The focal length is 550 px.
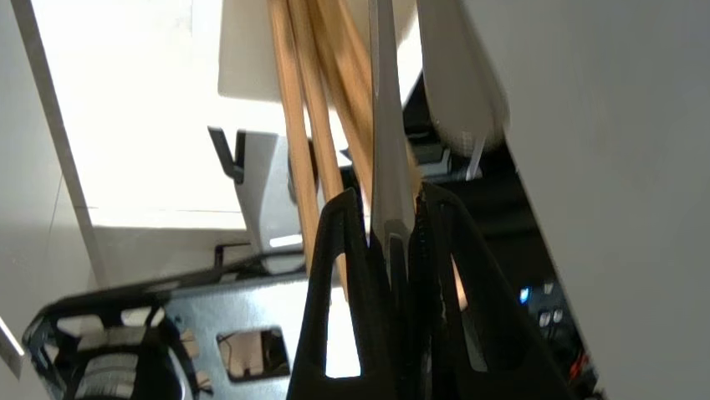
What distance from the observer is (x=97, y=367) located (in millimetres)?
413

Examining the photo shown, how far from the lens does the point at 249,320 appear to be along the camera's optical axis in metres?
0.443

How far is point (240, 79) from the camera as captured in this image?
0.207m

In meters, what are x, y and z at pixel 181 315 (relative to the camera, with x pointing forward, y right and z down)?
(0.434, -0.140, 0.093)

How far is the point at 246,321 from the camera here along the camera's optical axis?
443 millimetres

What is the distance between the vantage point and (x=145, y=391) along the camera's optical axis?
39.9 centimetres

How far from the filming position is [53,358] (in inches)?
17.37

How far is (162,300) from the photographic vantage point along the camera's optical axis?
0.431 meters

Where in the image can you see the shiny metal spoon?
(390, 134)

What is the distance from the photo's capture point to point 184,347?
17.49 inches
